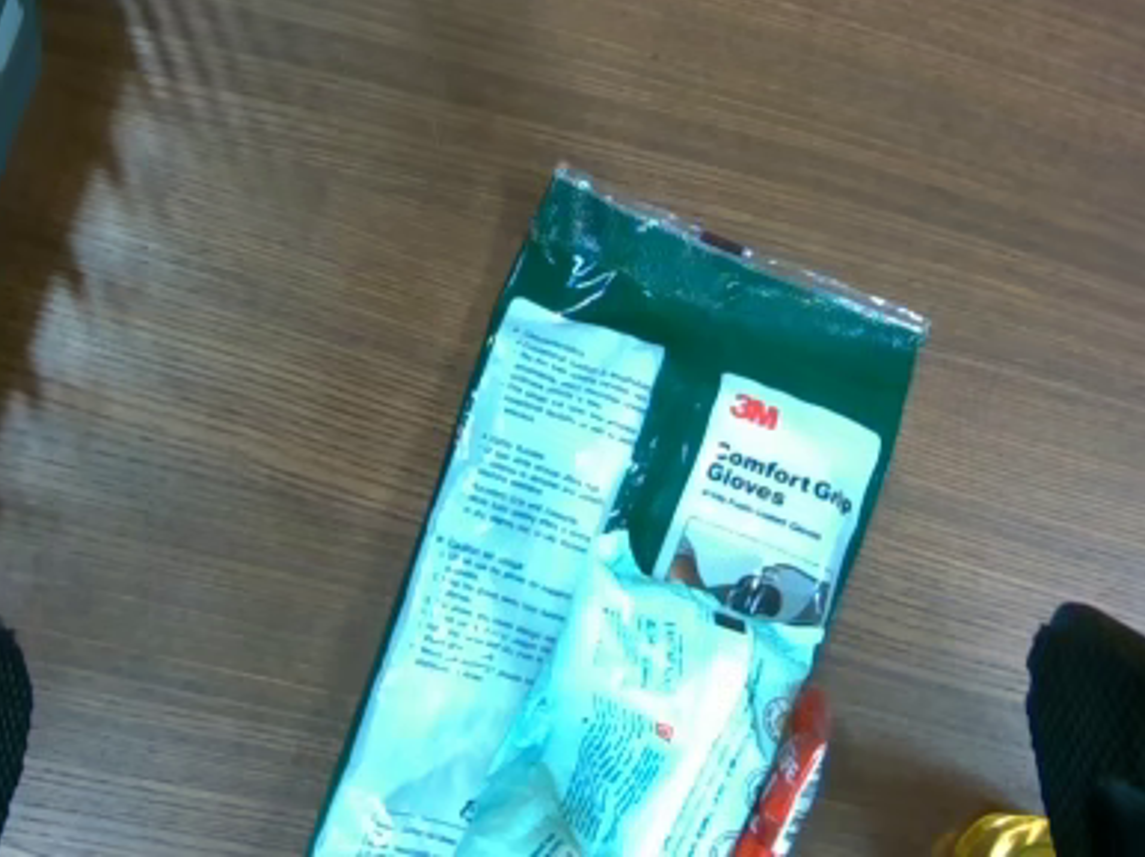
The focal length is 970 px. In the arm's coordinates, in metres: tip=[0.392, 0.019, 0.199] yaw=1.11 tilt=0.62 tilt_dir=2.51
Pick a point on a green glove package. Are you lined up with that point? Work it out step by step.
Green glove package: pixel (683, 407)
Going straight down, the gripper lands at: (448, 534)
Error right in the image ≈ 0.072 m
Error up in the image ≈ 0.039 m
Image right, in the arm's axes = (cos(yaw), sin(yaw)) = (cos(1.11), sin(1.11)) = (0.445, 0.896)
Image up, in the arm's axes = (-sin(yaw), cos(yaw)) = (-0.896, 0.445)
Move = error right × image right + error up × image up = 0.072 × (0.445, 0.896) + 0.039 × (-0.896, 0.445) = (-0.003, 0.082) m
Target = tip + move = (0.392, 0.019) + (-0.003, 0.082) = (0.389, 0.101) m
Distance to move = √((-0.003)² + 0.082²) = 0.082 m
Lined up (within 0.02 m)? 0.082 ≥ 0.02, so no
